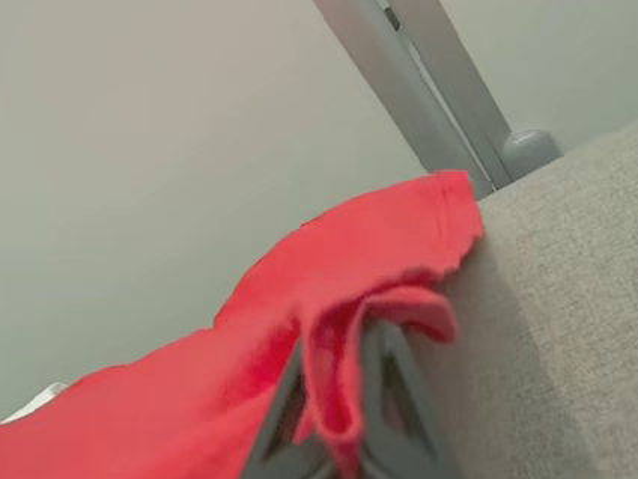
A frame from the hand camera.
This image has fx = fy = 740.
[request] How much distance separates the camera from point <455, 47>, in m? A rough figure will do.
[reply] Roughly 0.56 m from the viewpoint.
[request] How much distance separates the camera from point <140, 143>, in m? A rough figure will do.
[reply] Roughly 0.61 m from the viewpoint.
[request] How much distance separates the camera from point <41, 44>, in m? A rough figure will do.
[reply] Roughly 0.57 m from the viewpoint.
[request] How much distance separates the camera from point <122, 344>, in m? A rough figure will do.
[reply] Roughly 0.72 m from the viewpoint.
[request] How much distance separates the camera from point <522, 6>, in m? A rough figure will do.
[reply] Roughly 0.54 m from the viewpoint.
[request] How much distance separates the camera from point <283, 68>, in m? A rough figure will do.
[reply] Roughly 0.57 m from the viewpoint.
